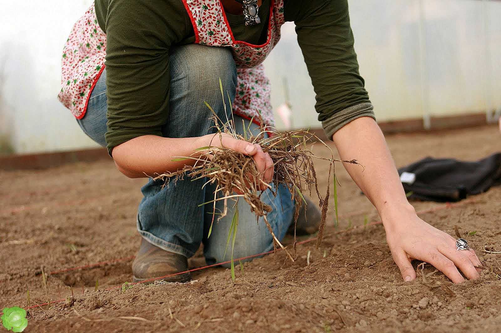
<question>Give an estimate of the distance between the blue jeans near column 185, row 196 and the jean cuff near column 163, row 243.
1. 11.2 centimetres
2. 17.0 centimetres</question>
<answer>1</answer>
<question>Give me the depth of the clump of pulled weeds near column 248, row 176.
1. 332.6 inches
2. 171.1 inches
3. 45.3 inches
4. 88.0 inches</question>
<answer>3</answer>
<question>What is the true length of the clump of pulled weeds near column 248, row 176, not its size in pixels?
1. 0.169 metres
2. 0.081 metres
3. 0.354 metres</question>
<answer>3</answer>
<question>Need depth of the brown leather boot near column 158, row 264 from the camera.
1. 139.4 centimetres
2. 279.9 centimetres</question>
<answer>1</answer>
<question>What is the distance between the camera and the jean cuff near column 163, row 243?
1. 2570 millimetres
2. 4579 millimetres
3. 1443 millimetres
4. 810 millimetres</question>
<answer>3</answer>
